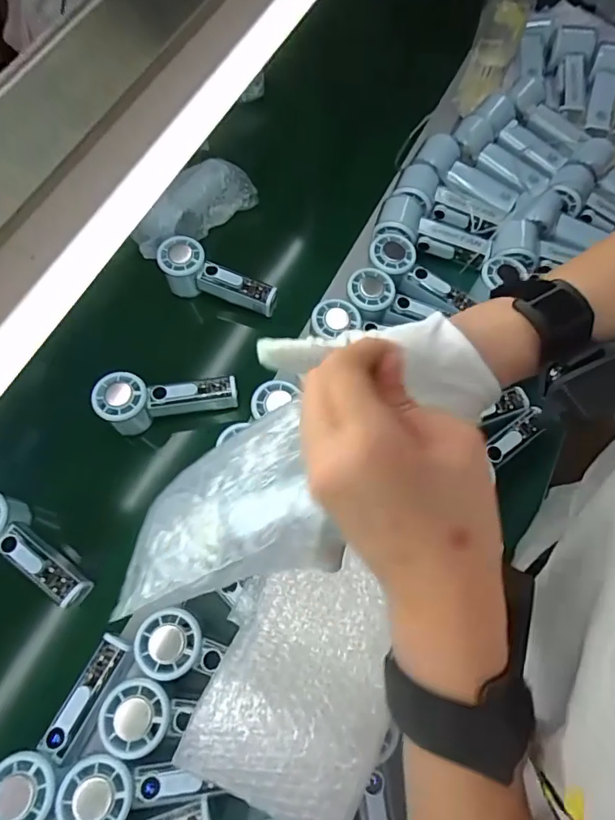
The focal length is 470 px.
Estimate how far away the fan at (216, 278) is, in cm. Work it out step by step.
Edge pixels: (157, 248), (271, 316)
True size ≈ 16.8 cm
Size in the image = √((271 - 157)² + (316 - 248)²) = 133 px
Distance from the camera = focal length × true size / size in the image = 470 × 16.8 / 133 = 59.4 cm
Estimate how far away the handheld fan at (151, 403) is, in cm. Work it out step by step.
Edge pixels: (90, 404), (238, 404)
True size ≈ 16.9 cm
Size in the image = 238 - 90 = 148 px
Distance from the camera = focal length × true size / size in the image = 470 × 16.9 / 148 = 53.7 cm
